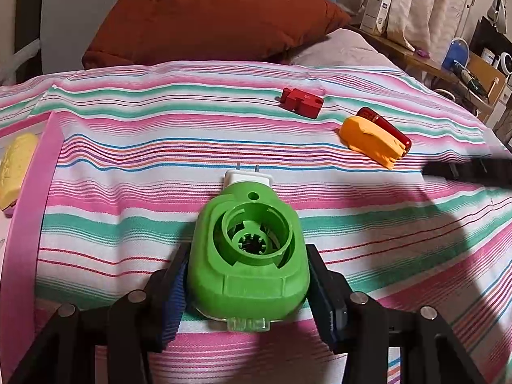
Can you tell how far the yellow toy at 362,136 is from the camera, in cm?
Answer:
21.6 centimetres or so.
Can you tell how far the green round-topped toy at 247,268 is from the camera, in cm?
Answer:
8.8 centimetres or so.
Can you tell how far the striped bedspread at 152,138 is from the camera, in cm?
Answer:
18.9 centimetres or so.
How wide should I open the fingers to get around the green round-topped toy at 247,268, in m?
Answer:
It's about 0.046 metres across.
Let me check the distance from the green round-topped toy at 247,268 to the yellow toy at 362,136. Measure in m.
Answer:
Approximately 0.184 metres.
